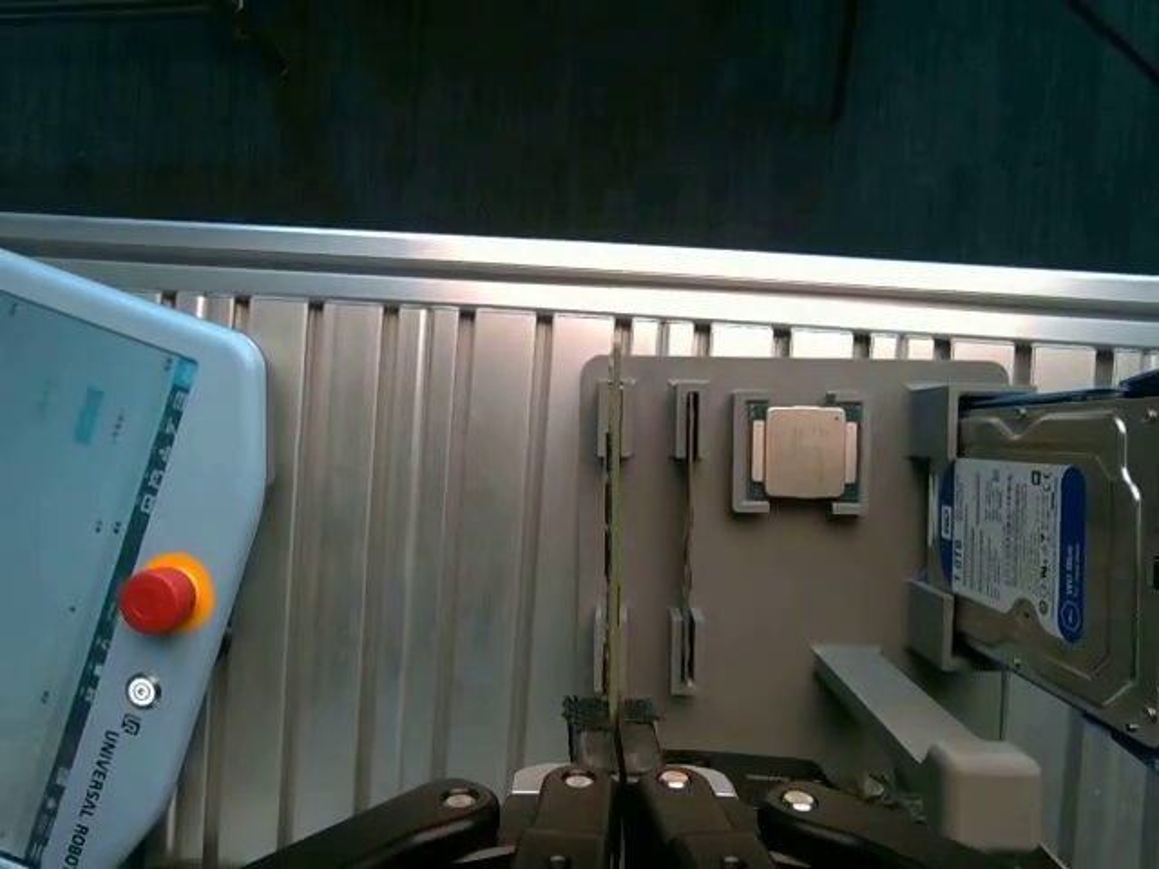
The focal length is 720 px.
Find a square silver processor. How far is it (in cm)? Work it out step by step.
Pixel: (806, 460)
Edges: (804, 408), (804, 498)
Size in the image = 498 − 408 = 90 px
Actual size ≈ 4.3 cm
Distance from the camera = focal length × actual size ÷ size in the image = 720 × 4.3 ÷ 90 = 34.4 cm
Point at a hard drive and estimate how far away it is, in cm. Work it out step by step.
Pixel: (1044, 516)
Edges: (1044, 395), (1044, 687)
Size in the image = 687 − 395 = 292 px
Actual size ≈ 10.4 cm
Distance from the camera = focal length × actual size ÷ size in the image = 720 × 10.4 ÷ 292 = 25.6 cm
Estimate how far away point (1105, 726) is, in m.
0.220
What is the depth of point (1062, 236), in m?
1.180
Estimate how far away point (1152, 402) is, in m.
0.205
